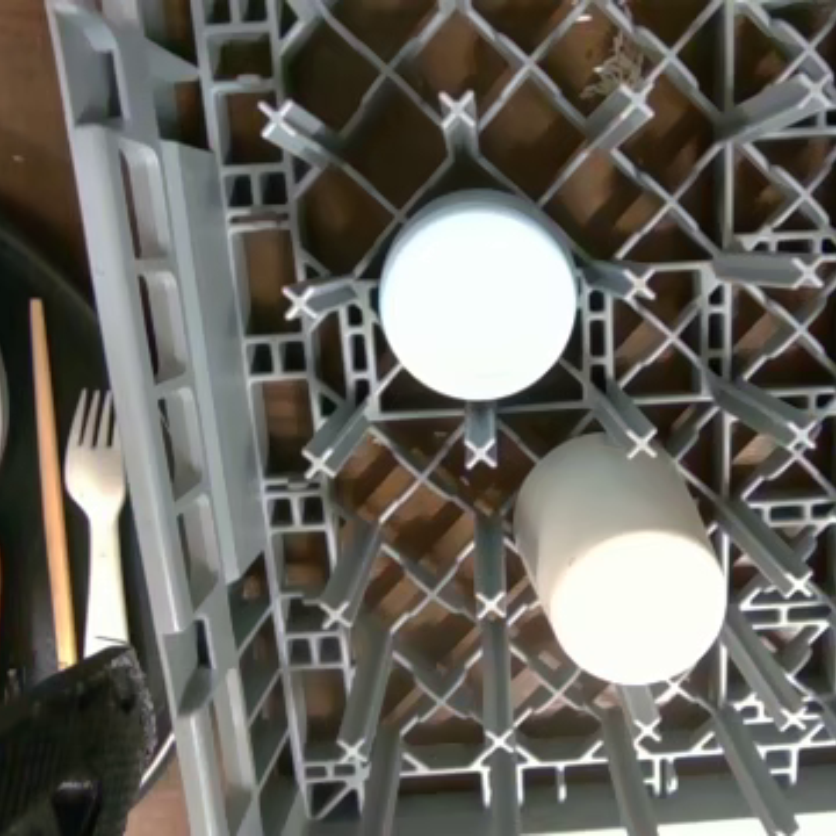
To drag the chopstick @ (54, 519) toward the middle of the image, which side of it do you hold, right or left?

right

For someone facing the lens head-on, which arm, left or right, could reach the fork @ (96, 456) without crossing their body?

right

Fill the blank with right or left so the sentence is correct for the camera view: 'The gripper is not to the ___ of the chopstick @ (54, 519).'

left

